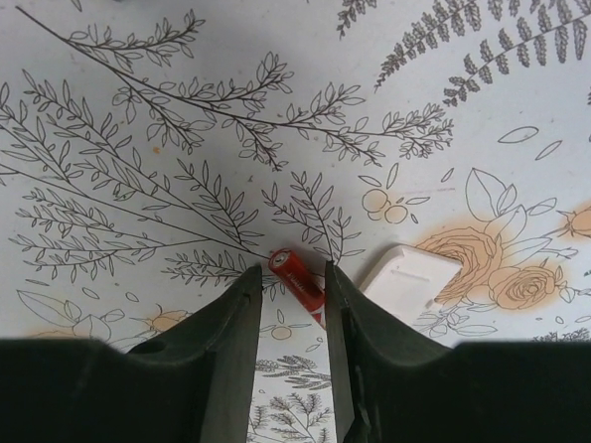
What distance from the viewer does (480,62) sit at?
10.8cm

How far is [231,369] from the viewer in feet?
0.262

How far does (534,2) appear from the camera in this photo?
0.100 metres

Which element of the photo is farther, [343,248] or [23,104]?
[343,248]

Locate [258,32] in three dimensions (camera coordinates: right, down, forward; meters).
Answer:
(-0.009, -0.049, 0.100)

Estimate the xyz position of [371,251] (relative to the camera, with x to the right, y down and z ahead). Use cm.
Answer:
(2.9, 1.2, 14.9)

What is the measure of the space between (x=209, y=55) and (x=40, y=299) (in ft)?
0.387

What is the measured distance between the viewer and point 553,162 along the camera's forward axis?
130mm

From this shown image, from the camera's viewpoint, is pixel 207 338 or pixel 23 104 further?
pixel 23 104

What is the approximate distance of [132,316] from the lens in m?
0.161

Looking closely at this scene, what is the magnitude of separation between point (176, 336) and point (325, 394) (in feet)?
0.500

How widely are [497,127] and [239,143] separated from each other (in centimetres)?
8.0

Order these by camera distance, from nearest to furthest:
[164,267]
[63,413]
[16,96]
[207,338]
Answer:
[63,413] < [207,338] < [16,96] < [164,267]

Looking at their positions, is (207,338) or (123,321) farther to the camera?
(123,321)

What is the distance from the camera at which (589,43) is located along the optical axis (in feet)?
0.352

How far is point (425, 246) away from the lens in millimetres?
149

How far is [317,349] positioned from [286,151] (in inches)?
4.08

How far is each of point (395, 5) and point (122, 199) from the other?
9.9cm

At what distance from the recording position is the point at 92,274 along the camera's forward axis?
0.478 feet

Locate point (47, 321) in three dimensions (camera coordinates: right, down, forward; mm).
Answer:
(-102, 41, 159)

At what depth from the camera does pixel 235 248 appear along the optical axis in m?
0.143

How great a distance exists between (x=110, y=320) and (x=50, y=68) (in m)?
0.102

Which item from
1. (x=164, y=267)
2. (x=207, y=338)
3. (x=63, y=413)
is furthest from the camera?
(x=164, y=267)
